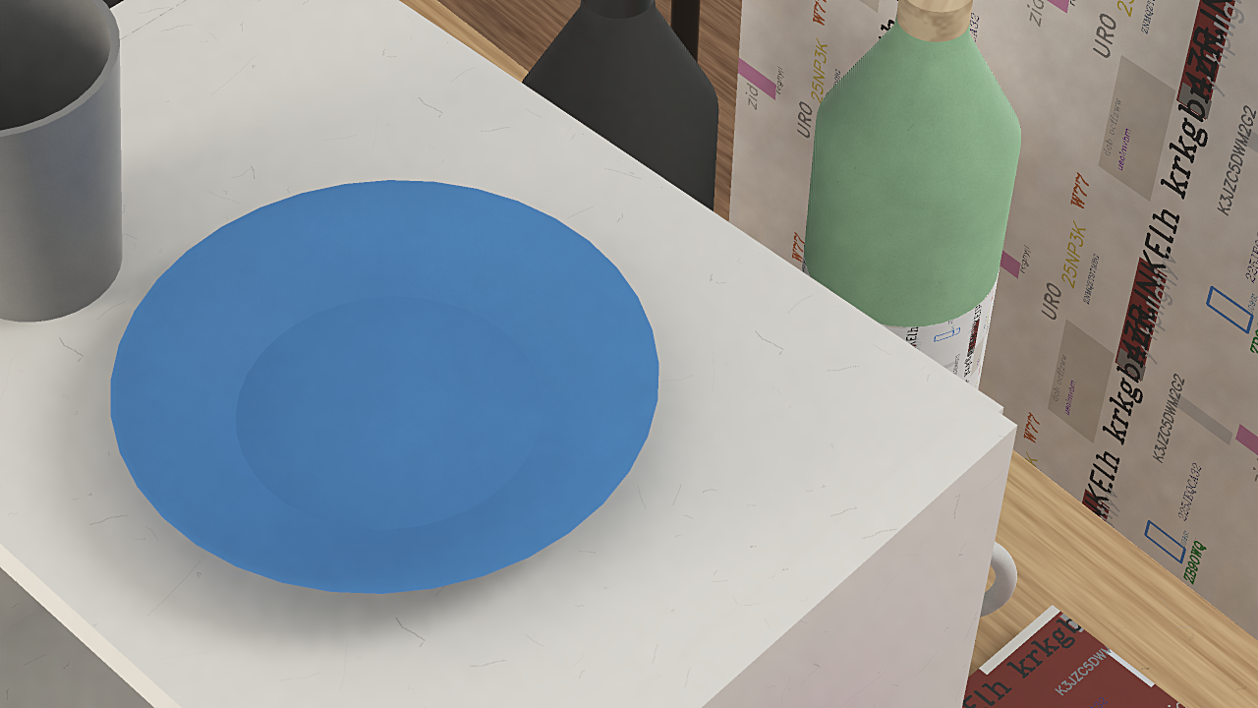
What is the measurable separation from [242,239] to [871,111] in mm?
286

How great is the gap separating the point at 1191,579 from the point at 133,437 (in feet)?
3.367

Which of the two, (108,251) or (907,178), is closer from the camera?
(108,251)

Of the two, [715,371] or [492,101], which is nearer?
[715,371]

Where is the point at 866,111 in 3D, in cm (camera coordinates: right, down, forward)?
(9.9, -10.1, 106.6)

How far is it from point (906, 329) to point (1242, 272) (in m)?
0.465

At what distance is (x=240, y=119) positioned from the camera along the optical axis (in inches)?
39.02

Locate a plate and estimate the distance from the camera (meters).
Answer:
(384, 386), 0.896 meters

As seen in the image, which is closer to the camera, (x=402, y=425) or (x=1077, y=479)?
(x=402, y=425)

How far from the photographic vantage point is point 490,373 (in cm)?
90.1

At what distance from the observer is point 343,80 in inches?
39.63

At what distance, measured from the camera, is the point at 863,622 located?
0.884 meters

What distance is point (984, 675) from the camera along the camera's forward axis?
1166mm

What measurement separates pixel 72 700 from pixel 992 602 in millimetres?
420

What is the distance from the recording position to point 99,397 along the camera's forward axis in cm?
89.6

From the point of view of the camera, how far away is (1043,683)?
45.81 inches

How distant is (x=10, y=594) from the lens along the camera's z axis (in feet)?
3.823

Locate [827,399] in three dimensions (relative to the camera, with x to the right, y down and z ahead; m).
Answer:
(0.070, 0.016, 0.900)
